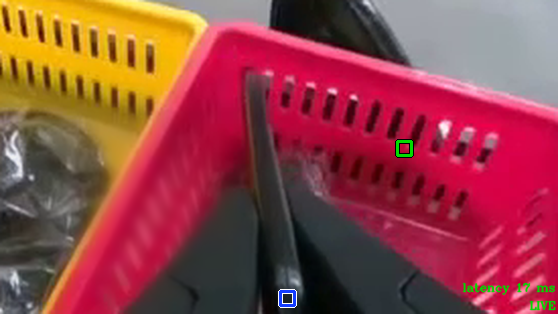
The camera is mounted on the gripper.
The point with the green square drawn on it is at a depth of 213 mm.
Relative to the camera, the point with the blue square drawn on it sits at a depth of 81 mm.
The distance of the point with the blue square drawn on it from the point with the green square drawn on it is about 138 mm.
